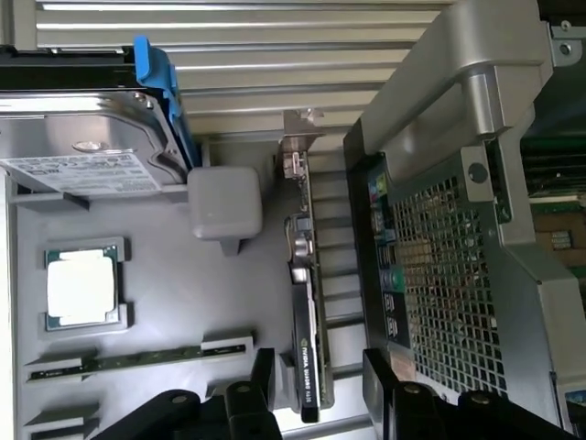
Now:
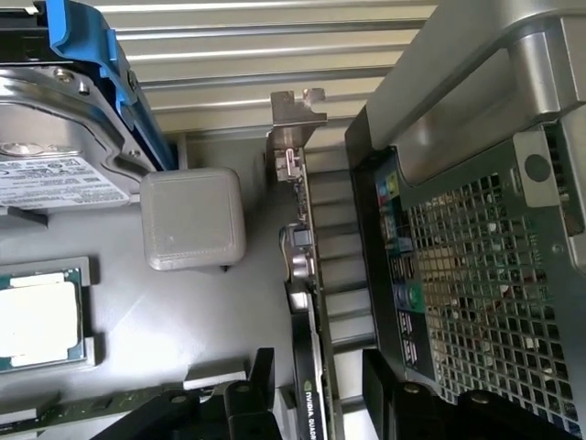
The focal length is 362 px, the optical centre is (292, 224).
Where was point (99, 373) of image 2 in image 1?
[129, 335]
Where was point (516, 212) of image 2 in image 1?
[467, 207]
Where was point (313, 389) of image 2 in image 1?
[308, 345]
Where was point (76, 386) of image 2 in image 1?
[111, 345]
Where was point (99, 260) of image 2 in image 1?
[131, 241]
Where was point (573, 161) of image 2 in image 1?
[506, 169]
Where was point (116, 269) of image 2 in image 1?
[146, 248]
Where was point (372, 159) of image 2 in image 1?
[365, 162]
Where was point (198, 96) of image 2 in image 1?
[218, 103]
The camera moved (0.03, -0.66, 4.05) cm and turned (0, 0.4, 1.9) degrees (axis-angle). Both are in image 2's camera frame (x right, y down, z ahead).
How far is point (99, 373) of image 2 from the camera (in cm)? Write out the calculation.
Same point in image 1: (129, 335)
Lens distortion: small
Without the rotation = (129, 335) rotated by (0, -0.4, -1.9) degrees = (130, 341)
Shift in y = 341 - 373 = -32 px
Pixels from centre = 341 - 224 = 117 px
Depth = (focal length * move down - pixels from centre * move ahead) / shift = (362 * (-0.66) - 117 * 4.05) / (-32) = (-238.92 - 473.85) / (-32) = -712.77 / (-32) = 22.3 cm
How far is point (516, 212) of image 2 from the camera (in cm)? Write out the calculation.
Same point in image 1: (467, 207)
Lens distortion: small
Without the rotation = (467, 207) rotated by (0, -0.4, -1.9) degrees = (463, 201)
Shift in x = 463 - 516 = -53 px
Pixels from centre = 463 - 292 = 171 px
Depth = (focal length * move right - pixels from centre * move ahead) / shift = (362 * 0.03 - 171 * 4.05) / (-53) = (10.86 - 692.55) / (-53) = -681.69 / (-53) = 12.9 cm
